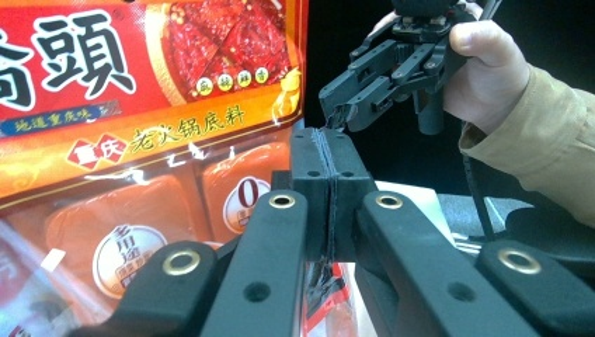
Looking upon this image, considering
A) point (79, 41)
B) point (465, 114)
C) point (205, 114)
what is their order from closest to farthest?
point (79, 41) < point (205, 114) < point (465, 114)

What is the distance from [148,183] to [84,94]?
0.151 ft

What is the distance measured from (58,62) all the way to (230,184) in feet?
0.307

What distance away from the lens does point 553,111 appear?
0.915 feet

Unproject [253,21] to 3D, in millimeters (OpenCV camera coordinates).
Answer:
(-24, -79, 164)

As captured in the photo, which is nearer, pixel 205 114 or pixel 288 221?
pixel 288 221

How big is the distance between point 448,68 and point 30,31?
0.788 feet

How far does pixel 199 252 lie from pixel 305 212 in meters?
0.026

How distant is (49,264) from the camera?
12.8 cm

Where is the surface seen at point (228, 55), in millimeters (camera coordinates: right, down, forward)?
(-36, -60, 160)

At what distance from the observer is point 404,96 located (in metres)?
0.224

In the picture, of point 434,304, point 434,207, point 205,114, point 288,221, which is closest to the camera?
point 434,304

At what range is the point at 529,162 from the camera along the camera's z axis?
306mm

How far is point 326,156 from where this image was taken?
0.102 meters

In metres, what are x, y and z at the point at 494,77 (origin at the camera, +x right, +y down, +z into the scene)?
(0.162, -0.075, 0.249)

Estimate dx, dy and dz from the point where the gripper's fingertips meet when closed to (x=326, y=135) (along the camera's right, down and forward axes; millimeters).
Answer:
(7, -9, 17)

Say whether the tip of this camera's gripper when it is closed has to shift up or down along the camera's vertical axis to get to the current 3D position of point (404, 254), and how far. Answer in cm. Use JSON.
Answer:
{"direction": "down", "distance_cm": 2.1}

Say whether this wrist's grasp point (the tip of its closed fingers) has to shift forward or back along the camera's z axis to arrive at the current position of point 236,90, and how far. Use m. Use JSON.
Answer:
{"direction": "forward", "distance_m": 0.059}

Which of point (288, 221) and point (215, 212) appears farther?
point (215, 212)

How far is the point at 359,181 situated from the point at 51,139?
0.407 feet

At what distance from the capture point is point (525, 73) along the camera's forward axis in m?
0.255

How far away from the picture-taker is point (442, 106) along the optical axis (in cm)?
29.9

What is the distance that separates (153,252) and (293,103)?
115 mm

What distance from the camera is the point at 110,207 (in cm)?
13.8

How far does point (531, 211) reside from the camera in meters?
0.369

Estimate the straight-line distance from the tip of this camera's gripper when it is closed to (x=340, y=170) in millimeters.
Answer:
19

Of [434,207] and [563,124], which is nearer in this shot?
[563,124]
